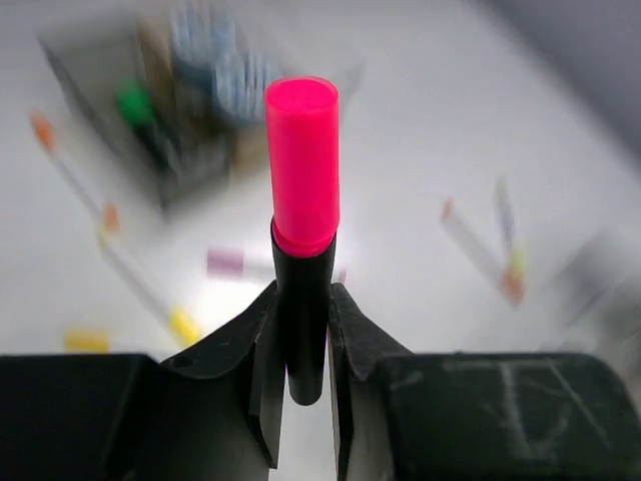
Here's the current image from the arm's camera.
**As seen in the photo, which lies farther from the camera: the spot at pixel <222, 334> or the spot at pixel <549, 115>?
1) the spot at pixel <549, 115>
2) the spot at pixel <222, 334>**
1) the spot at pixel <549, 115>

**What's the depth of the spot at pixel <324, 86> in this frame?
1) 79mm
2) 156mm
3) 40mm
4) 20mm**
1) 79mm

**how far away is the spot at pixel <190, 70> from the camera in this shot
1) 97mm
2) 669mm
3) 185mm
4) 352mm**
4) 352mm

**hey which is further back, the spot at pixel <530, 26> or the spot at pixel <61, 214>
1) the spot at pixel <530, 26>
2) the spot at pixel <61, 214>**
1) the spot at pixel <530, 26>

